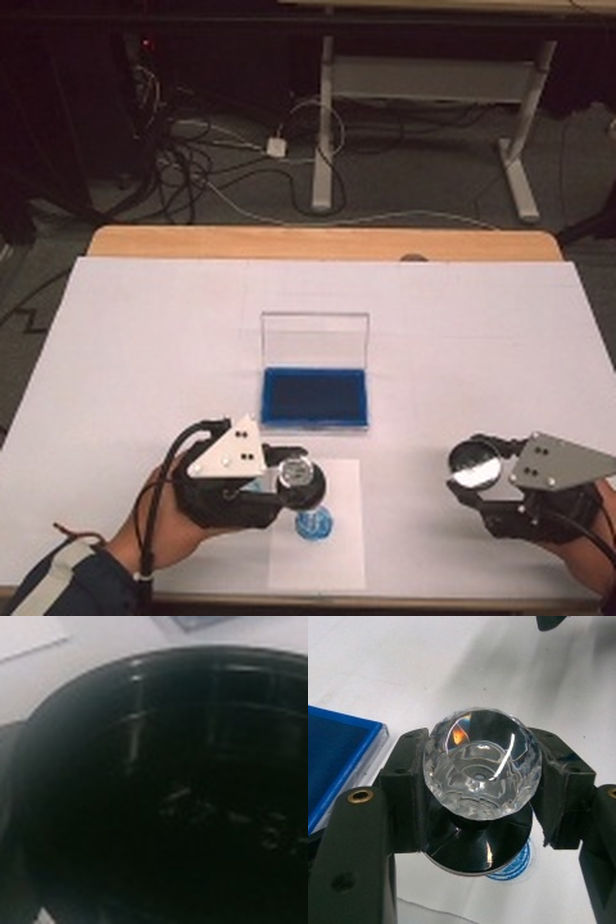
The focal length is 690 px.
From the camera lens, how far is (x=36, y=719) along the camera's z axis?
0.101m

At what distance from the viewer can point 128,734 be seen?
125 millimetres

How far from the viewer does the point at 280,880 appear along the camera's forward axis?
96 millimetres

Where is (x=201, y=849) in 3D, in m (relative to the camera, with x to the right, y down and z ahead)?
(0.007, 0.011, 0.100)

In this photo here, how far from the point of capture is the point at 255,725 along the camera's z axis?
0.130m

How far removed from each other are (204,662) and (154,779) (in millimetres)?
25

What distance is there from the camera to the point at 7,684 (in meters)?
0.212

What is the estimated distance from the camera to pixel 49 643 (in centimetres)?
22.4

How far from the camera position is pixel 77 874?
0.254 feet

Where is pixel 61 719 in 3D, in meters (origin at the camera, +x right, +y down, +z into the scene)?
(-0.014, -0.008, 0.110)

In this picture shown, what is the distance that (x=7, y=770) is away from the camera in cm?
8.8

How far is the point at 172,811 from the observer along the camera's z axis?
109 mm

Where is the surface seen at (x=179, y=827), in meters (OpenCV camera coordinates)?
(0.004, 0.009, 0.105)
